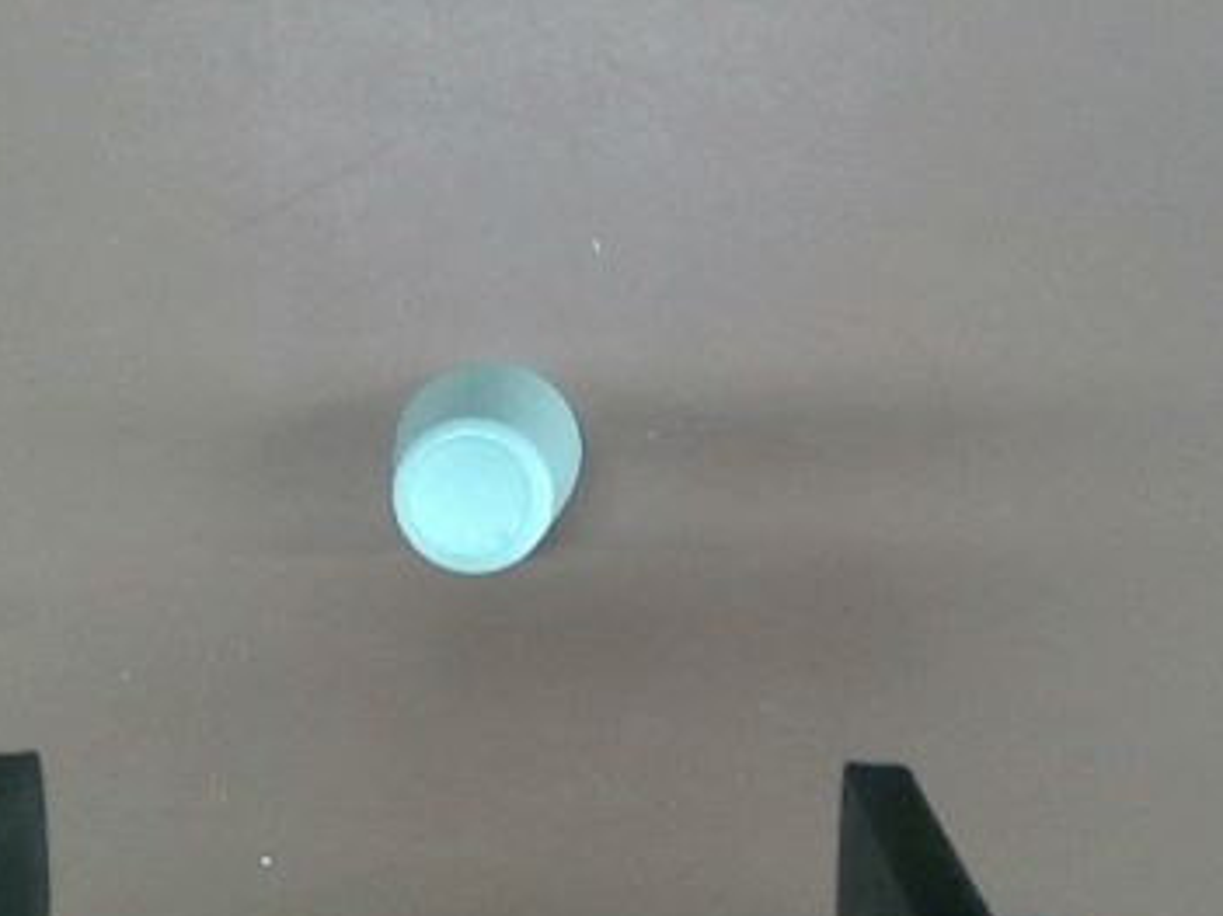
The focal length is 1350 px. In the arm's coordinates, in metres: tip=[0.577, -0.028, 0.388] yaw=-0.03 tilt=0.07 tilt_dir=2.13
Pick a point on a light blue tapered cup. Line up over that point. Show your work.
Light blue tapered cup: at (486, 437)
Going straight down, the gripper lands at: (543, 401)
Offset right in the image ≈ -0.019 m
Offset up in the image ≈ -0.006 m
Image right, in the arm's axes = (cos(yaw), sin(yaw)) = (cos(-0.03), sin(-0.03)) = (1.000, -0.030)
Image up, in the arm's axes = (-sin(yaw), cos(yaw)) = (0.030, 1.000)
Move = offset right × image right + offset up × image up = -0.019 × (1.000, -0.030) + (-0.006) × (0.030, 1.000) = (-0.019, -0.005) m
New position = tip + move = (0.577, -0.028) + (-0.019, -0.005) = (0.558, -0.033) m
Distance to move = √((-0.019)² + (-0.005)²) = 0.01965 m
Lined up already (within 0.02 m)? 0.01965 < 0.02, so yes
